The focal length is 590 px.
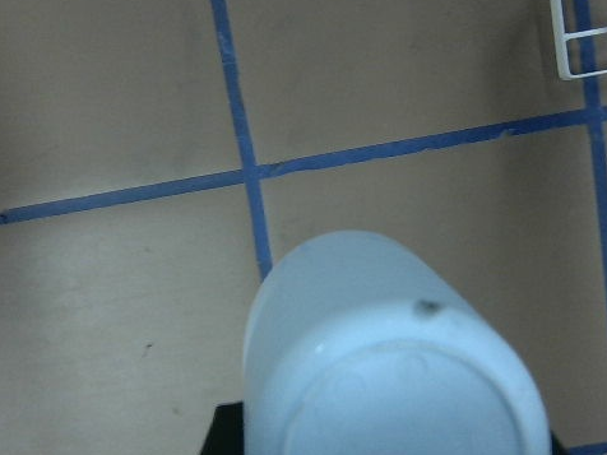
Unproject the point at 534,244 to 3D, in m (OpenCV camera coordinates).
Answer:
(0.162, 0.012, 0.405)

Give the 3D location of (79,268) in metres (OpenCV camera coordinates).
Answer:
(-0.160, 0.029, 0.431)

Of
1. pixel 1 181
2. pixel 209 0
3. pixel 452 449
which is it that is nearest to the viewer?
pixel 452 449

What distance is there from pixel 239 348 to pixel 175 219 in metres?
0.10

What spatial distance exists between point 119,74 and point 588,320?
37.0 centimetres

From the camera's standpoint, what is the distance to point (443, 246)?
0.41 meters

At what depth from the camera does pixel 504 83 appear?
39.1cm

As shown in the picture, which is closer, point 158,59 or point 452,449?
point 452,449

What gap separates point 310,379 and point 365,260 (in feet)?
0.16

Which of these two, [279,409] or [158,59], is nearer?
[279,409]

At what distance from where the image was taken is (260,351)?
0.14m

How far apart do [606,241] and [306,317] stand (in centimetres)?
34.4

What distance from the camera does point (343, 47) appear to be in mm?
395

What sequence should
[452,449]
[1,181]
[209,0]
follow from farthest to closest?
1. [1,181]
2. [209,0]
3. [452,449]

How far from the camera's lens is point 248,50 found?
0.40 meters

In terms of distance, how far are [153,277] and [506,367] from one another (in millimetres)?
343

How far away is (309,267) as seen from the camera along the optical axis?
16.3 centimetres

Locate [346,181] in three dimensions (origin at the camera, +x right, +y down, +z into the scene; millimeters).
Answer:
(30, -32, 408)

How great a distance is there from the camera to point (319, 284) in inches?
5.68

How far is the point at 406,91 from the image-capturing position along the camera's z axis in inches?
15.60

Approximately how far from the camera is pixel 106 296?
17.02 inches

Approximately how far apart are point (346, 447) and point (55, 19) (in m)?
0.39

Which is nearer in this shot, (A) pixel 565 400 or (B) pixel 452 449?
(B) pixel 452 449
